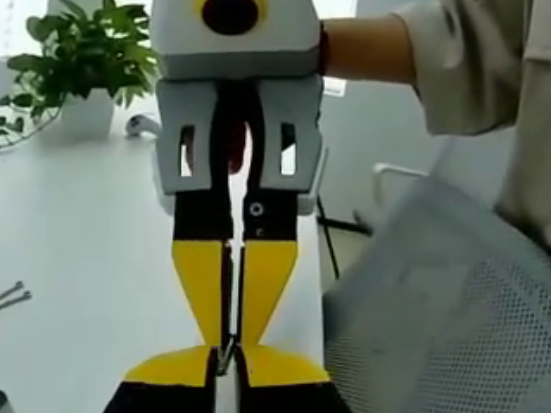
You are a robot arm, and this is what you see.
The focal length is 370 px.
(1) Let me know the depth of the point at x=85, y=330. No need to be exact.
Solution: Looks like 10 inches.
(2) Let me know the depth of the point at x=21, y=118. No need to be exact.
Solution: Looks like 23 inches.
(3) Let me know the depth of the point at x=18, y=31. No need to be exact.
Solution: Looks like 92 inches.
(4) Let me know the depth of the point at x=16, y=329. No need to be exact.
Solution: Looks like 9 inches.
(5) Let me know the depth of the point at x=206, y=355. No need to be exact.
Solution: Looks like 4 inches.
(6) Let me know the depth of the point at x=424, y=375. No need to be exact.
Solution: Looks like 9 inches.
